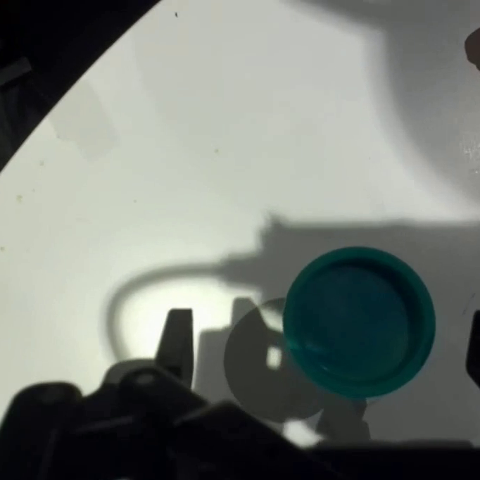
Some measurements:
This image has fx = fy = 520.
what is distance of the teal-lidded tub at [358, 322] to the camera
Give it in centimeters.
Approximately 18.2 cm.

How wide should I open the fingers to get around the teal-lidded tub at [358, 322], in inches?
About 2.1 in, judging by the image.

